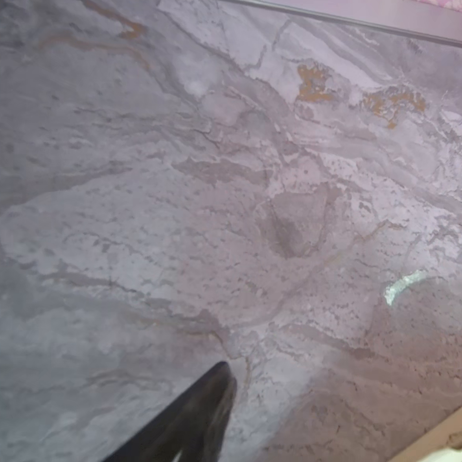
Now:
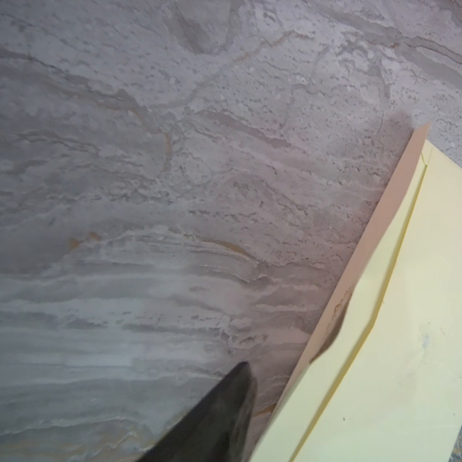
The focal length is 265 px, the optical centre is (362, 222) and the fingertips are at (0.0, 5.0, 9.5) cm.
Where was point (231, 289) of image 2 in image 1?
out of view
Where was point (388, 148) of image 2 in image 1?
out of view
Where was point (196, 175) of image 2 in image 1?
[273, 403]
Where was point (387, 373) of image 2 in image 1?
out of view
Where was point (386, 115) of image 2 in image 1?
out of view
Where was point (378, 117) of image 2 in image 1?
out of view
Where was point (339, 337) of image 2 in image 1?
out of view
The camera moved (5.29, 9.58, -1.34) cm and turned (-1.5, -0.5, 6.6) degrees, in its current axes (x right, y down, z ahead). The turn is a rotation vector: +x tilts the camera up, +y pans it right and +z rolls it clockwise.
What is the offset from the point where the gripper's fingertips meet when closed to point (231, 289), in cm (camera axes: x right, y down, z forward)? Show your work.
In image 1: out of view, so can't triangulate
Depth by eye ≈ 13.1 cm
Right of the camera ≈ -6.5 cm
Down from the camera ≈ 3.1 cm
Offset = (right, down, depth) - fingertips = (-6.5, 3.1, 13.1) - (0.0, 5.0, 9.5) = (-6.5, -1.9, 3.6) cm
Between the fingers? no
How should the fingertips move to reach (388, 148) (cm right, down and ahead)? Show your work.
In image 1: out of view, so can't triangulate
Depth by eye ≈ 16.3 cm
Right of the camera ≈ 1.6 cm
Down from the camera ≈ -4.3 cm
Offset = (right, down, depth) - fingertips = (1.6, -4.3, 16.3) - (0.0, 5.0, 9.5) = (1.6, -9.3, 6.8) cm
Between the fingers? no
